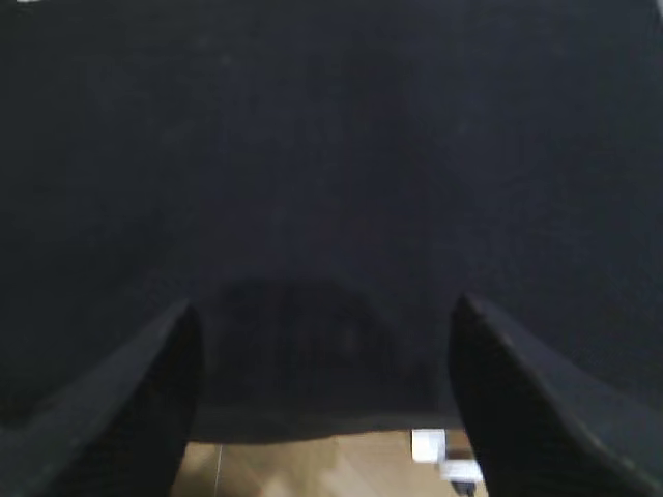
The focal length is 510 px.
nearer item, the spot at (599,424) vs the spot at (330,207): The spot at (599,424).
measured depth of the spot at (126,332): 12.5 inches.
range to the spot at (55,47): 16.7 inches.
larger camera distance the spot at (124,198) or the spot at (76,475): The spot at (124,198).
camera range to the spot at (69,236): 13.8 inches.
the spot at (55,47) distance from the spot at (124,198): 6.5 inches.
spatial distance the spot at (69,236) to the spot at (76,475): 12.8 inches.
